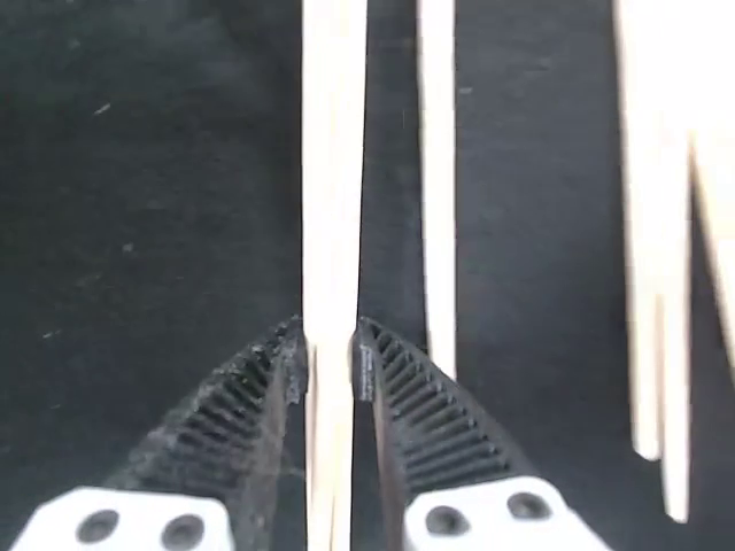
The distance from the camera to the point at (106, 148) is 13.1 cm.
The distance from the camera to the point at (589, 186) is 13.9 cm.
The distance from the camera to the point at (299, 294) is 14.4 cm.
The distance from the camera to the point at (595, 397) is 15.7 cm.
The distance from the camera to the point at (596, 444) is 16.1 cm.
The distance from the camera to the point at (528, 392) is 15.5 cm.
